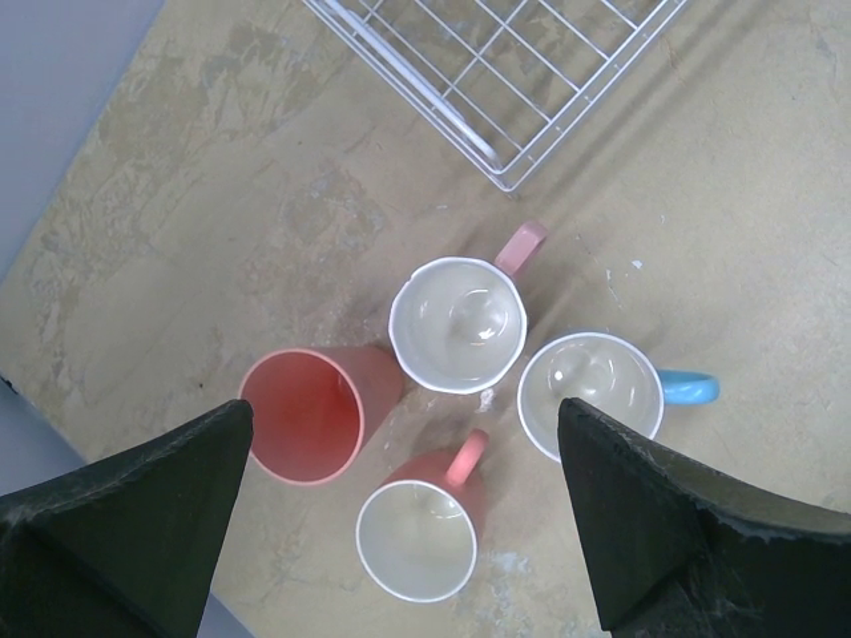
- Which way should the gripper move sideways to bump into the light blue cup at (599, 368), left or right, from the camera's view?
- right
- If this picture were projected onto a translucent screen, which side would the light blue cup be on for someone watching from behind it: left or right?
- left
